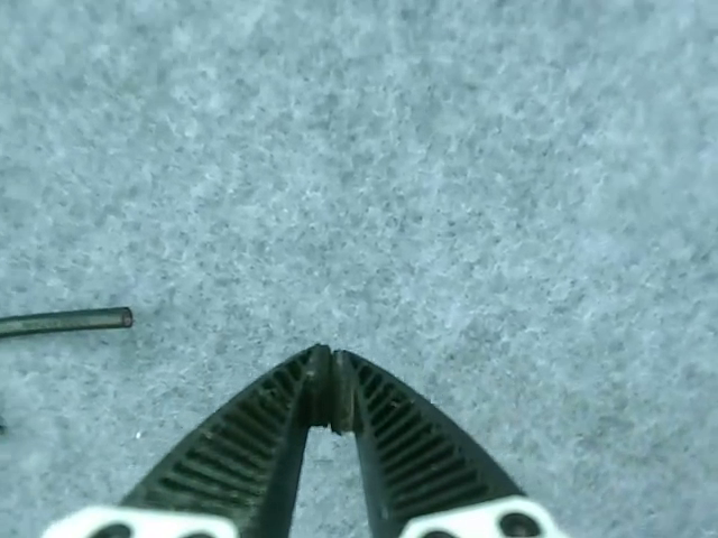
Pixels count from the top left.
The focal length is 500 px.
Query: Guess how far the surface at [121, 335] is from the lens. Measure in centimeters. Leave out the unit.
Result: 14
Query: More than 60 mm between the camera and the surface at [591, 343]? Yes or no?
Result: Yes.
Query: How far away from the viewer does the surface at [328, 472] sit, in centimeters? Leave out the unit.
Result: 15
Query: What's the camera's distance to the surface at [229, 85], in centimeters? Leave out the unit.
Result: 12
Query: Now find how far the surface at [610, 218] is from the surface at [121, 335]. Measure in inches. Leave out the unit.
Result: 5
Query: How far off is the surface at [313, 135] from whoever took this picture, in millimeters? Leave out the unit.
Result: 124
